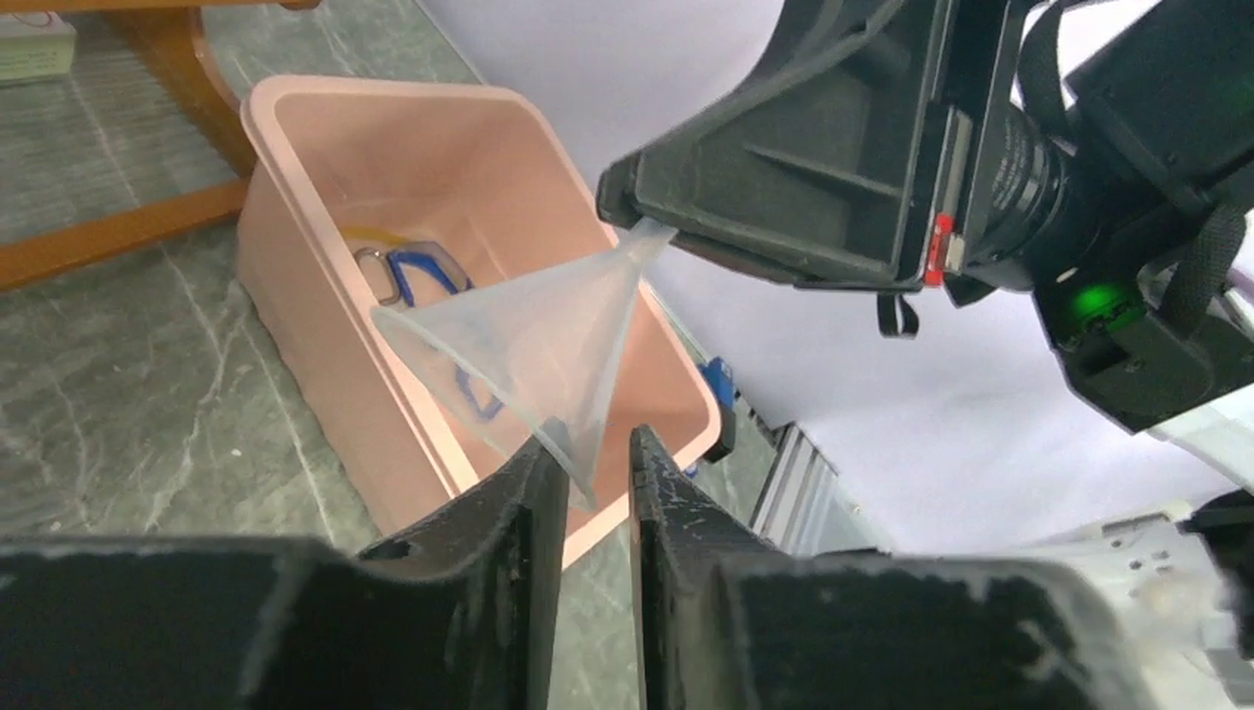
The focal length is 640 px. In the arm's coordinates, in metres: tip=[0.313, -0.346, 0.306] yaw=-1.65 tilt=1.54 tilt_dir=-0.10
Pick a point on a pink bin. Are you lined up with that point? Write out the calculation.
Pink bin: pixel (425, 161)
Going straight down, the gripper lands at: (259, 652)
Error right in the image: about -0.016 m (as if seen from straight overhead; perspective puts the point's pixel right of the landing spot)
Error up in the image: about 0.312 m
Image right, in the arm's axes = (cos(yaw), sin(yaw)) = (cos(-1.65), sin(-1.65)) = (-0.079, -0.997)
Image up, in the arm's axes = (-sin(yaw), cos(yaw)) = (0.997, -0.079)
Move = error right * image right + error up * image up = -0.016 * (-0.079, -0.997) + 0.312 * (0.997, -0.079) = (0.312, -0.009) m
Goal = tip + move = (0.313, -0.346) + (0.312, -0.009) = (0.625, -0.355) m
Distance to move = sqrt(0.312^2 + (-0.009)^2) = 0.312 m
Lined up (within 0.02 m)? 0.312 >= 0.02, so no
